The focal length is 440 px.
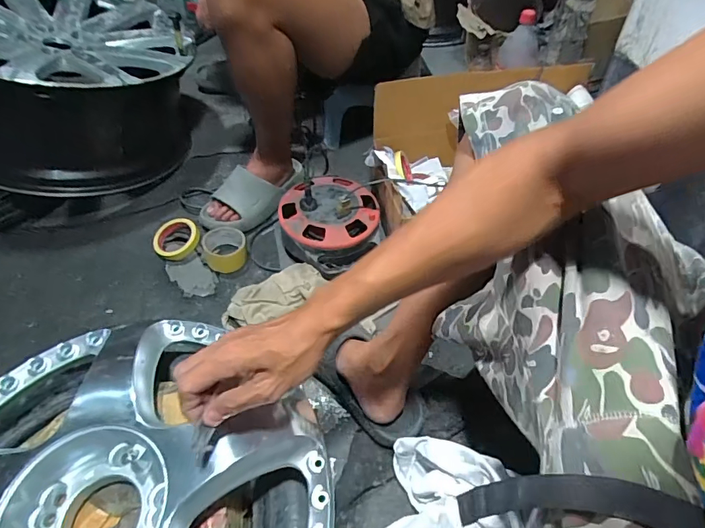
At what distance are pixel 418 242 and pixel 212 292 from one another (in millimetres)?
608

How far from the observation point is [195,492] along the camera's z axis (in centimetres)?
39.7

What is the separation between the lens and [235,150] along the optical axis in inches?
45.97

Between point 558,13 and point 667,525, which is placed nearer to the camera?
point 667,525

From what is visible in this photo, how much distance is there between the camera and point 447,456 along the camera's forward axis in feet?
1.891

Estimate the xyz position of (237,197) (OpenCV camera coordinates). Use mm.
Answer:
(-247, -143, 948)

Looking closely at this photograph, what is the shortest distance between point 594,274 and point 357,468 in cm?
44.9

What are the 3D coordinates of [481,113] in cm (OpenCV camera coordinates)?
(14.7, -17.2, 50.1)

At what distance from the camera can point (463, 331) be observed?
20.59 inches

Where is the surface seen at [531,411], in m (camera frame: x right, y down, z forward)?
(0.152, 0.126, 0.375)

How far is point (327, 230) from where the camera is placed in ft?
2.822

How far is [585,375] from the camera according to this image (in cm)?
32.2

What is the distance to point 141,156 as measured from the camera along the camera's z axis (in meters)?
1.114

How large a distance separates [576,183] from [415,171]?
71.1 cm

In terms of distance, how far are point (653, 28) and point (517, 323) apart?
657 millimetres

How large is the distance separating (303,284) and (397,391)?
279mm

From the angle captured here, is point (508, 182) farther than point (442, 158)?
No

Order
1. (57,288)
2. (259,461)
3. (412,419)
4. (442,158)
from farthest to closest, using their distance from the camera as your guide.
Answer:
(442,158) → (57,288) → (412,419) → (259,461)

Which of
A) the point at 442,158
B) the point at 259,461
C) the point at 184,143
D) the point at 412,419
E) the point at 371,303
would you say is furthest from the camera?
the point at 184,143

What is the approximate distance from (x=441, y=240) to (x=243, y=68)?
48.6 centimetres

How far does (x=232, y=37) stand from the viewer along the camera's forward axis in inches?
24.68

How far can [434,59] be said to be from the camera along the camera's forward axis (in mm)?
1510

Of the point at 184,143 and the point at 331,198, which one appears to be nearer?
the point at 331,198
